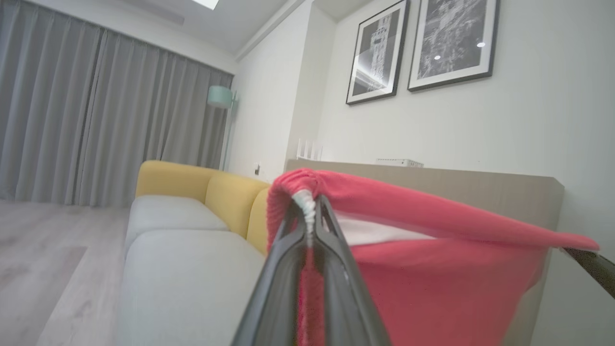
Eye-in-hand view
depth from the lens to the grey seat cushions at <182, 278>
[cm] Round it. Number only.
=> 77
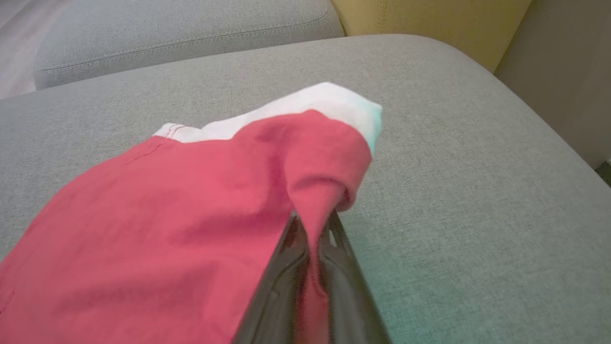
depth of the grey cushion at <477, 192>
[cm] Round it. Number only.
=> 19
